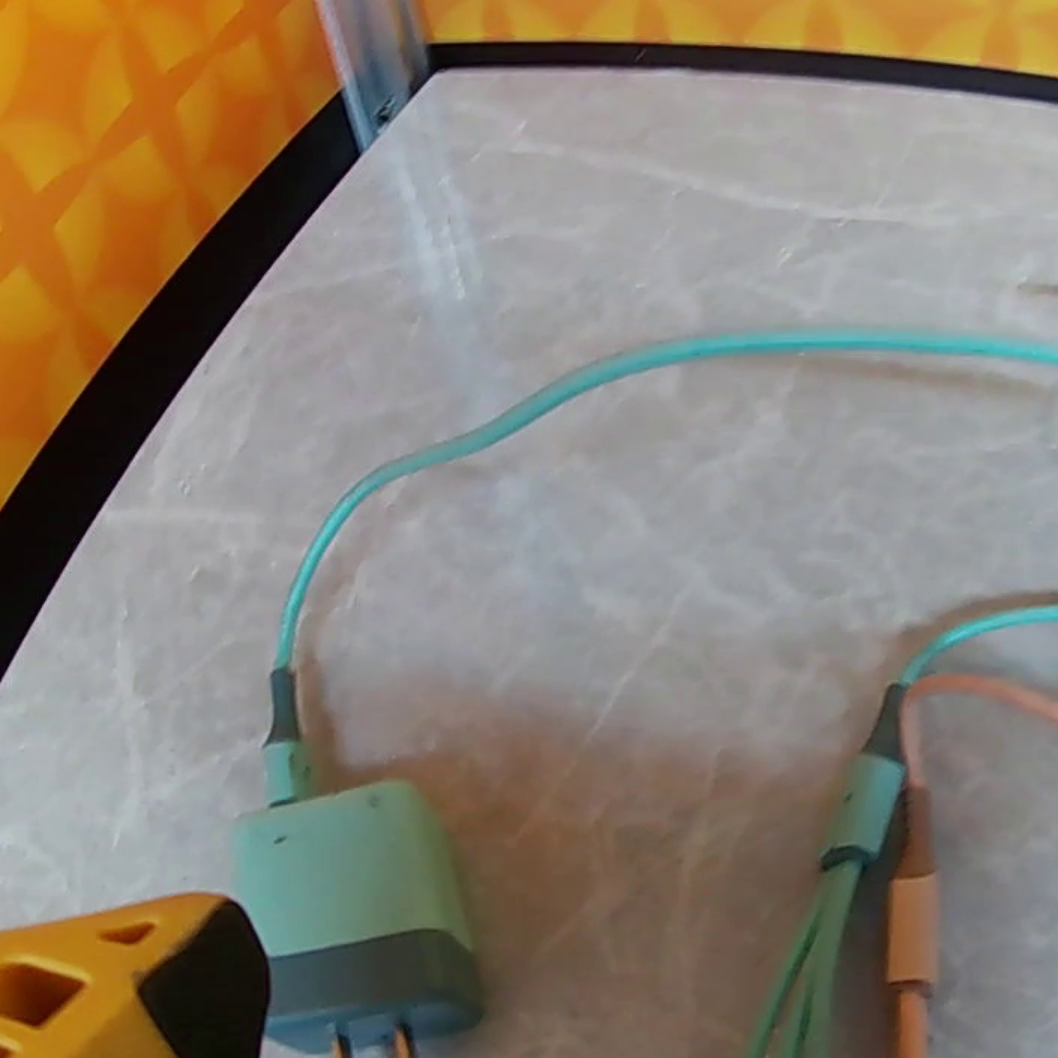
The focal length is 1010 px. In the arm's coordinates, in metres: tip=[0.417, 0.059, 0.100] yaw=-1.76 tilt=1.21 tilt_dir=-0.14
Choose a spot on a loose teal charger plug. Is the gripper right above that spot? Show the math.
Loose teal charger plug: at (360, 923)
Going straight down, the gripper lands at: (673, 1041)
Gap right in the image ≈ -0.053 m
Gap up in the image ≈ 0.017 m
Image right, in the arm's axes = (cos(yaw), sin(yaw)) = (cos(-1.76), sin(-1.76)) = (-0.188, -0.982)
Image up, in the arm's axes = (-sin(yaw), cos(yaw)) = (0.982, -0.188)
Move = gap right × image right + gap up × image up = -0.053 × (-0.188, -0.982) + 0.017 × (0.982, -0.188) = (0.027, 0.049) m
New position = tip + move = (0.417, 0.059) + (0.027, 0.049) = (0.444, 0.108) m
Distance to move = √(0.027² + 0.049²) = 0.056 m
Lined up (within 0.02 m)? 0.056 ≥ 0.02, so no
